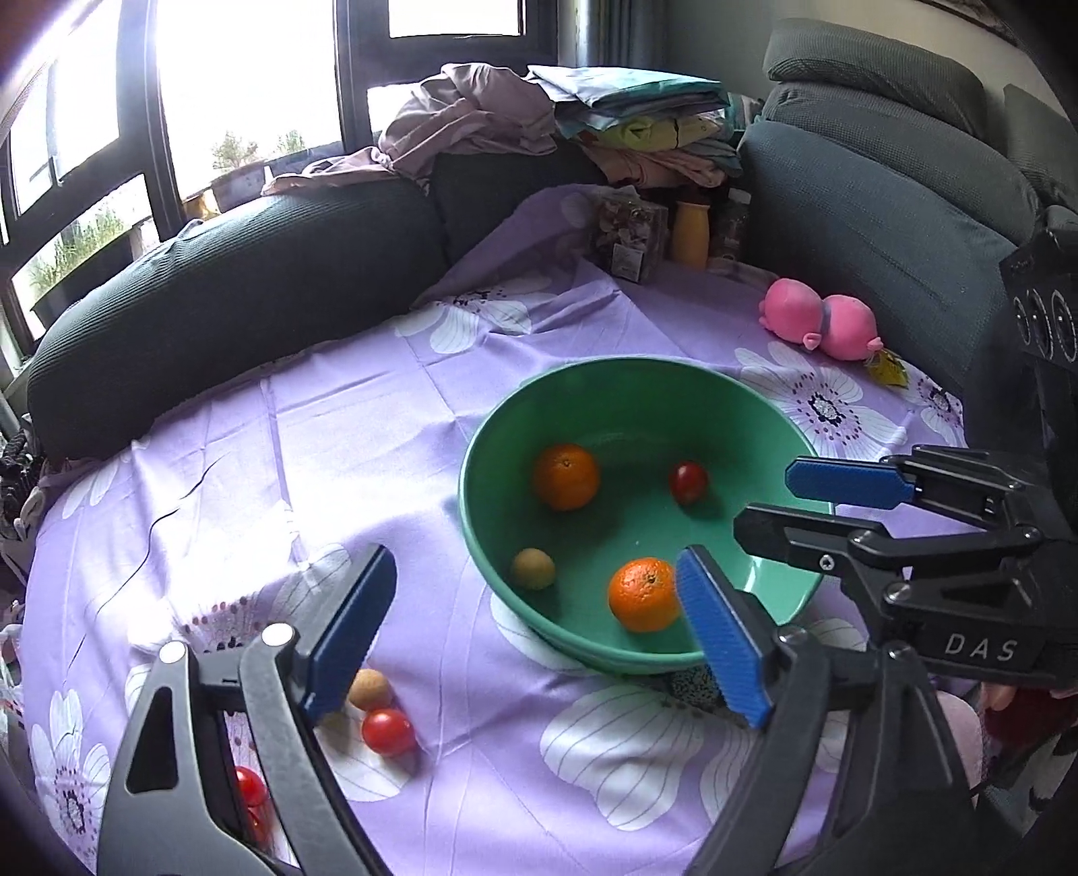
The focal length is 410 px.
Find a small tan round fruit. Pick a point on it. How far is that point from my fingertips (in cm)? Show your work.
Where the fingertips would meet: pixel (540, 549), depth ≈ 13.1 cm
Small tan round fruit: pixel (533, 570), depth ≈ 22.2 cm
Forward = object depth − fingertip depth = 22.2 − 13.1 = 9.1 cm
Right of the fingertips ≈ -0.4 cm
Down from the fingertips ≈ 3.7 cm
Total distance = √(forward² + right² + down²) = √(9.1² + (-0.4)² + 3.7²) = 9.8 cm
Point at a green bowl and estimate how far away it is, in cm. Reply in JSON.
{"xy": [645, 415], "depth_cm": 28.9}
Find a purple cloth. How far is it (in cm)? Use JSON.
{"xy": [544, 765], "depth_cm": 15.0}
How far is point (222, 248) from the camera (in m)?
0.368
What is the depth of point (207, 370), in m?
0.399
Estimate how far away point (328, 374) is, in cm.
40.3
